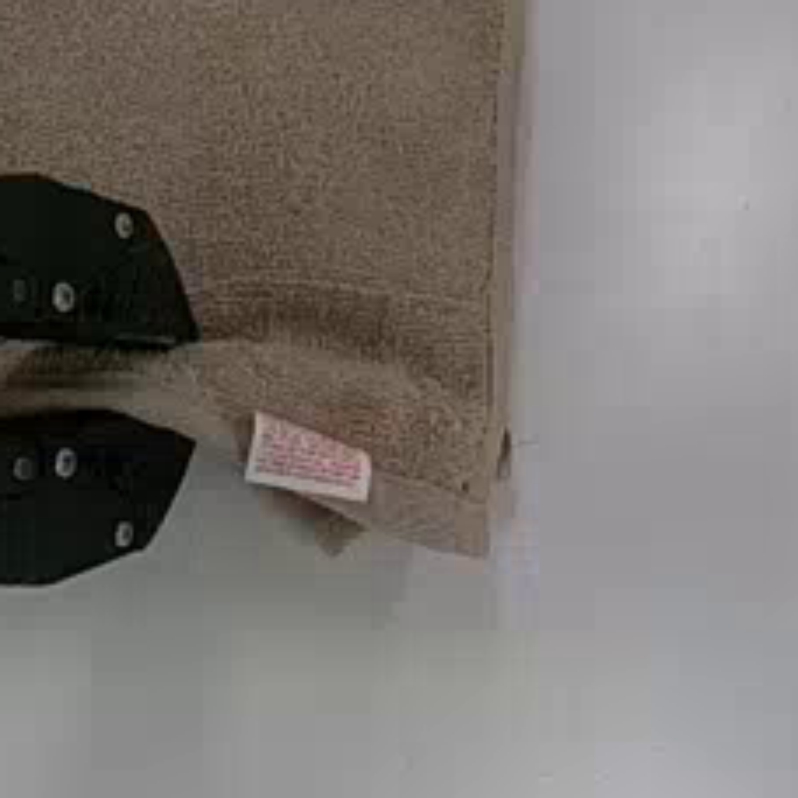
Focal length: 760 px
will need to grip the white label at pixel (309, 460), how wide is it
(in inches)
Approx. 0.5 inches.
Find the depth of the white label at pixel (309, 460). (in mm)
Approx. 177 millimeters.
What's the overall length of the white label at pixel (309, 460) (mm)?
Approx. 29 millimeters.
